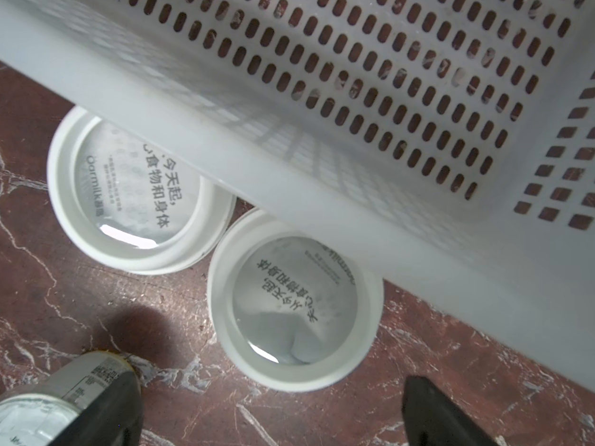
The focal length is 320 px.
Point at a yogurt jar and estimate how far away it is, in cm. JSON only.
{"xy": [139, 210], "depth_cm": 13.1}
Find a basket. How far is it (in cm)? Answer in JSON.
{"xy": [462, 100], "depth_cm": 18.1}
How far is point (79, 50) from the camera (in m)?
0.090
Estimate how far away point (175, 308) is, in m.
0.205
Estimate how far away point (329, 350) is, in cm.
12.3
